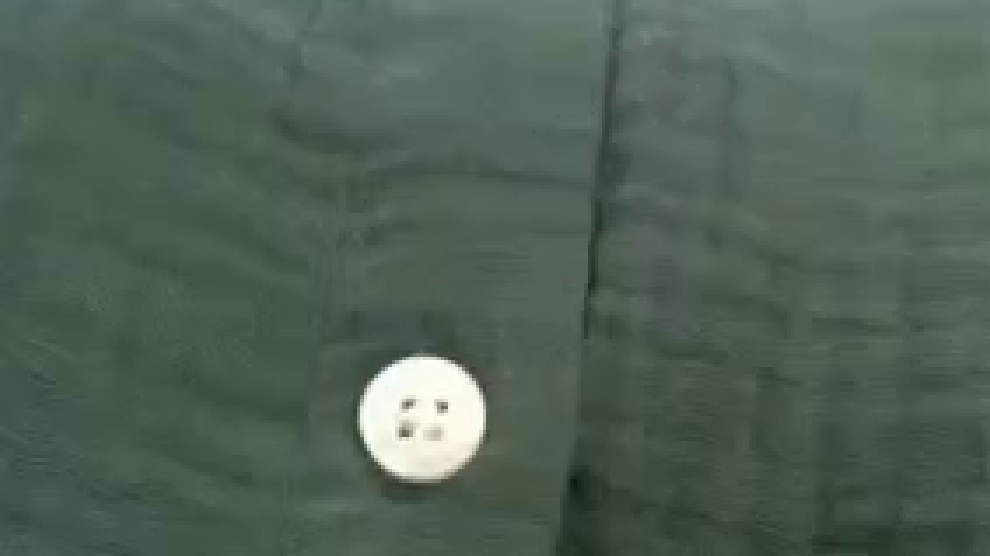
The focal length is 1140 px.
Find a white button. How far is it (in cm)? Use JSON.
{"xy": [421, 421], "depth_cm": 12.9}
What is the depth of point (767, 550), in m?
0.124
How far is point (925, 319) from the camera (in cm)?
13.5
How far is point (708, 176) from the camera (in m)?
0.144
